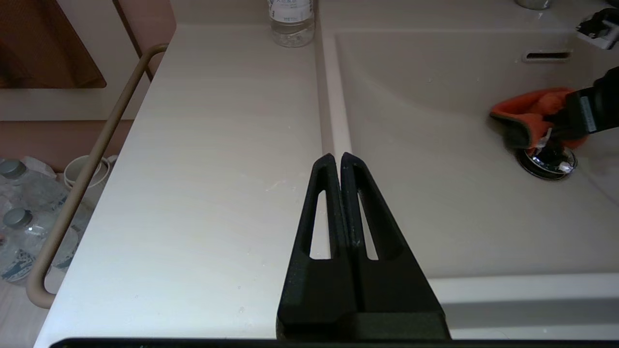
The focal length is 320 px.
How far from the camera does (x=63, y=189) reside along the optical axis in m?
0.668

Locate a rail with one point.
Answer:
(92, 159)

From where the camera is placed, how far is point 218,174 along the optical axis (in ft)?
1.040

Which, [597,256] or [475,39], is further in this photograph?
[475,39]

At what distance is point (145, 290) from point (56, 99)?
614mm

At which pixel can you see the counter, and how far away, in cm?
[217,168], 32.2 cm

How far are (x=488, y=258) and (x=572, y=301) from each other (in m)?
0.130

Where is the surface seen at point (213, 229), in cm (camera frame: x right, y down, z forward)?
(-8.7, 4.5, 27.8)

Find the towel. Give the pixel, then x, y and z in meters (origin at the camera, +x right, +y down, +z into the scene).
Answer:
(527, 113), at (0.297, -0.090, 0.418)

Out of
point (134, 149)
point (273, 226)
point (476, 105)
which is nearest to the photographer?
point (273, 226)

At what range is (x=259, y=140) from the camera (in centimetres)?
35.1

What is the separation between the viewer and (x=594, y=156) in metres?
0.423

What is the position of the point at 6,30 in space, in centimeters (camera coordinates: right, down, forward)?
(-47.1, -23.1, 47.8)

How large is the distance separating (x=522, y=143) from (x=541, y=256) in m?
0.157

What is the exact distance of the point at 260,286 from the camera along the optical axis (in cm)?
24.7

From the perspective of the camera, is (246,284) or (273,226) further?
(273,226)

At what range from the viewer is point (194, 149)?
1.109ft

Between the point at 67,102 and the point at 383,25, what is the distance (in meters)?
0.653

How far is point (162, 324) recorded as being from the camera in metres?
0.227

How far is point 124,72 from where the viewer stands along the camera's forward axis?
1.935 feet
